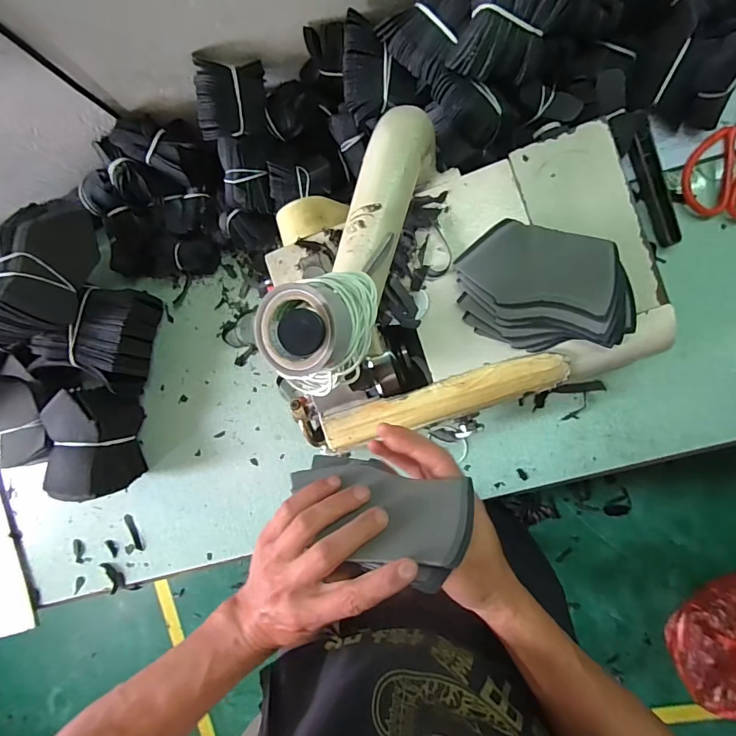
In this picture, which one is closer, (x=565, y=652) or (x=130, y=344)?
(x=565, y=652)

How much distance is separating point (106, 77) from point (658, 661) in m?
1.69

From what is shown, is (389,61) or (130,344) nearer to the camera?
(389,61)

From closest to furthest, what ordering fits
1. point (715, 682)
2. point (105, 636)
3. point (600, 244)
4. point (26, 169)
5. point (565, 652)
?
point (565, 652)
point (600, 244)
point (26, 169)
point (715, 682)
point (105, 636)

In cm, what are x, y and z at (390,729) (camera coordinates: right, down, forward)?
(1.5, 24.0, 28.4)

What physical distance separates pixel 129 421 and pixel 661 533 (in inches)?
52.14

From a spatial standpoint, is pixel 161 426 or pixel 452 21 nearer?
pixel 452 21

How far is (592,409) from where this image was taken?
522 mm

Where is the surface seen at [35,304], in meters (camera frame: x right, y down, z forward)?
(-0.355, -0.067, 0.455)

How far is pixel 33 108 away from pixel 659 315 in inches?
24.57

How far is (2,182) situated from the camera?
52.1cm

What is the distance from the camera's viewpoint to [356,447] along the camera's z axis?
1.458 ft

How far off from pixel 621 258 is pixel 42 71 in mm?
548

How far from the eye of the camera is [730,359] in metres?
0.50

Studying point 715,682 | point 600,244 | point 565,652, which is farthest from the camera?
point 715,682

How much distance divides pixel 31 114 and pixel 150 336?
262 mm

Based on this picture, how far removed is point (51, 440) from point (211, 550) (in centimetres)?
24.9

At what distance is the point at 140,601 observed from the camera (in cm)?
150.0

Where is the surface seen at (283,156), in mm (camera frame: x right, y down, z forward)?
(-98, -245, 495)

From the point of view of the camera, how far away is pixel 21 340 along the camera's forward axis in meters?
0.53

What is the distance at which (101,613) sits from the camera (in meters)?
1.40

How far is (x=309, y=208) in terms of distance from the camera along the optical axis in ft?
1.38

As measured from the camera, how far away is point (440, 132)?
405mm
